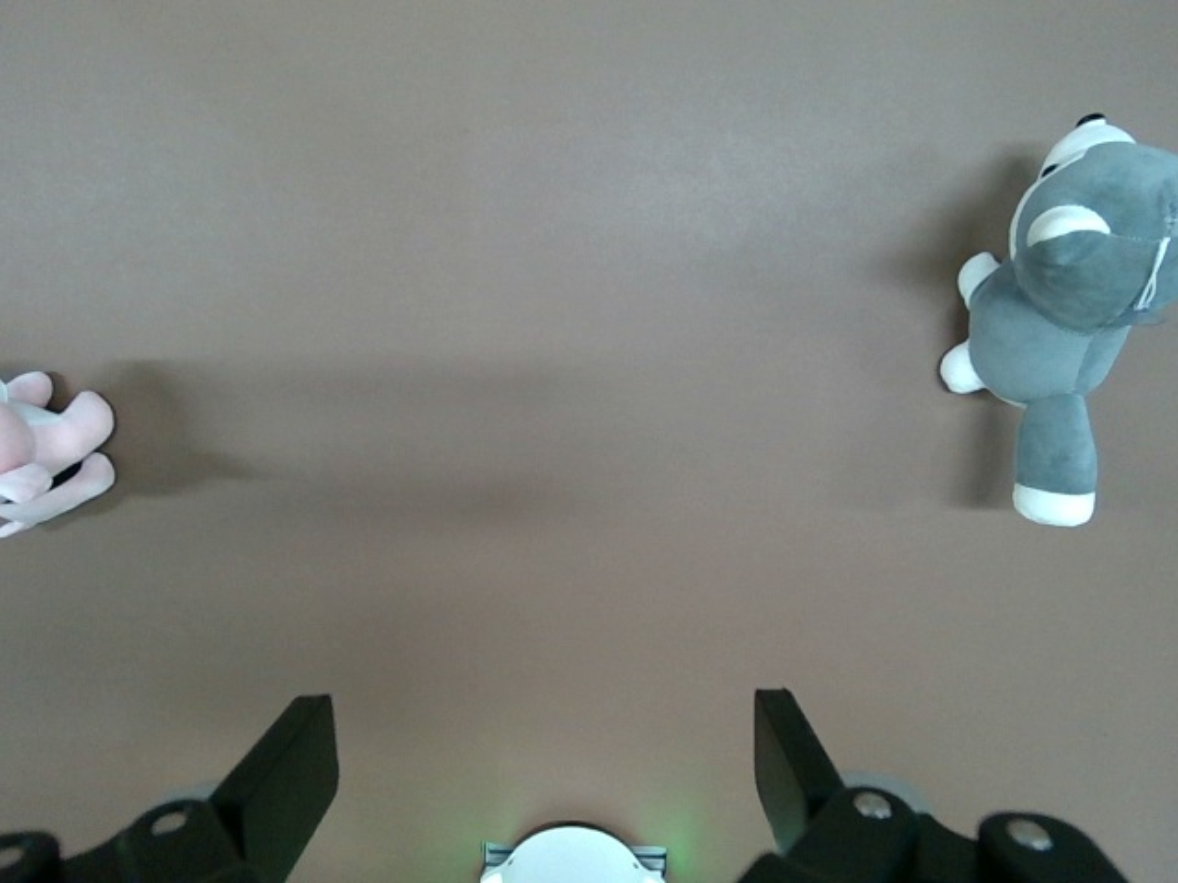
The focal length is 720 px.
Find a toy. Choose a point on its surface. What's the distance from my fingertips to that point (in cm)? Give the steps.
Where the fingertips would meet: pixel (546, 703), depth ≈ 16.4 cm
Toy: pixel (1090, 271), depth ≈ 42.5 cm
Forward = object depth − fingertip depth = 42.5 − 16.4 = 26.1 cm
Right of the fingertips ≈ 31.0 cm
Down from the fingertips ≈ -16.4 cm
Total distance = √(forward² + right² + down²) = √(26.1² + 31.0² + (-16.4)²) = 43.7 cm
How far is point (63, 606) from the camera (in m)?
0.66
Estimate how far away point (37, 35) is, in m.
0.54
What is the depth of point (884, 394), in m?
0.59
